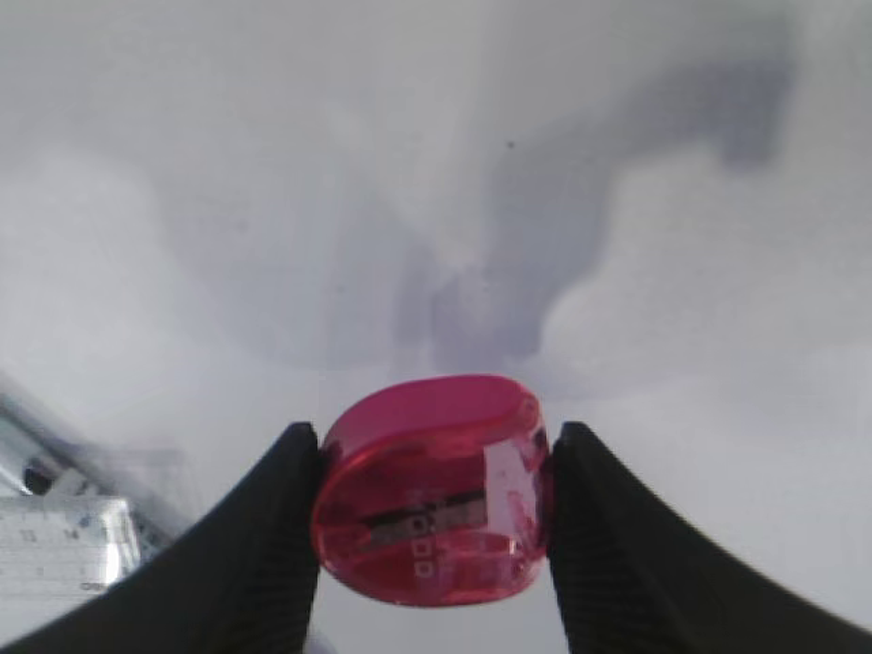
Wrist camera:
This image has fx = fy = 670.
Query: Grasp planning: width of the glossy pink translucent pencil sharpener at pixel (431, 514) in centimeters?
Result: approx. 3.7 cm
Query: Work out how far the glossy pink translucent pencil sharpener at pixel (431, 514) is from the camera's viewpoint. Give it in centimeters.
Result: approx. 10.9 cm
